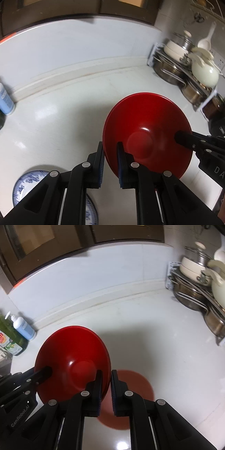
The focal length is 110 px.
depth of the point at (175, 334) 294mm.
How far does the camera sit from the white-blue pump bottle at (24, 327)? 311mm.
Which is farther out, the point at (82, 355) or the point at (61, 314)? The point at (61, 314).
depth of the point at (29, 307) 318mm.
Find the depth of the point at (139, 284). 403mm.
